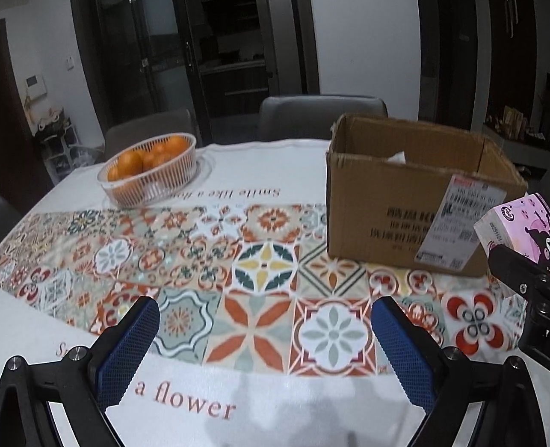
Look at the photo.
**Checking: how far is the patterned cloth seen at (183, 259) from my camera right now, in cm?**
37.5

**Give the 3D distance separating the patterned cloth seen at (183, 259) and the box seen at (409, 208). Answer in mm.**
314

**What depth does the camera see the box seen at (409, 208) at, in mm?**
255

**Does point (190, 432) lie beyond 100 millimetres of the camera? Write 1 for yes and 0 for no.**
1

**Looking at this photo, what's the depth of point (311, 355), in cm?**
24.6

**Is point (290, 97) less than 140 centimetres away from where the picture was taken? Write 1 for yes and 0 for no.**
1

